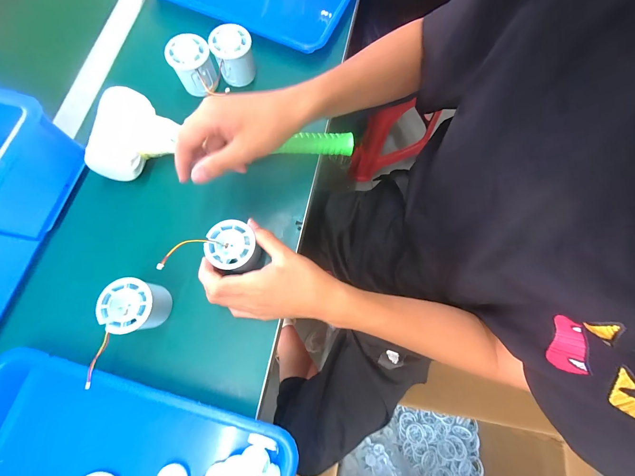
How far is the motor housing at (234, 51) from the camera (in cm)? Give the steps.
Endpoints: (226, 23), (239, 87)
Real size ≈ 9.4 cm
Apparent size = √((239 - 226)² + (87 - 23)²) = 65 px
Focal length ≈ 270 px
Distance = focal length × real size / apparent size = 270 × 9.4 / 65 = 39.0 cm
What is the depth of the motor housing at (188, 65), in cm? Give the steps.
Endpoints: (177, 35), (214, 90)
Real size ≈ 9.4 cm
Apparent size = √((214 - 177)² + (90 - 35)²) = 66 px
Distance = focal length × real size / apparent size = 270 × 9.4 / 66 = 38.5 cm
